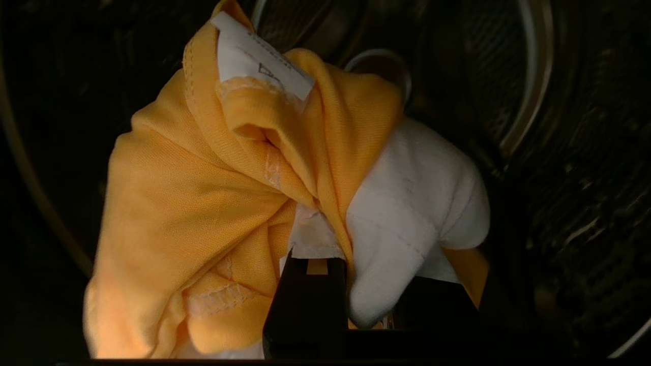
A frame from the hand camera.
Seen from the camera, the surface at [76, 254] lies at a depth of 287 mm.
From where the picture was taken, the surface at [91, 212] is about 306 mm away.
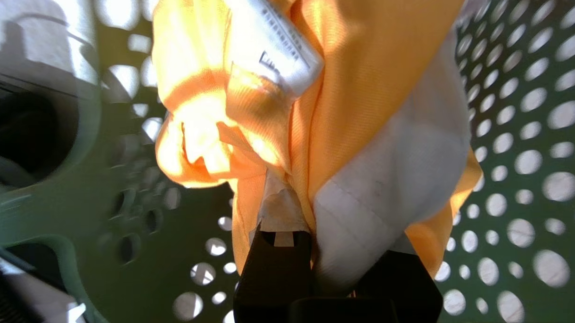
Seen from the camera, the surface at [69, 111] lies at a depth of 466 mm.
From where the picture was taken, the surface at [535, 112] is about 192 mm away.
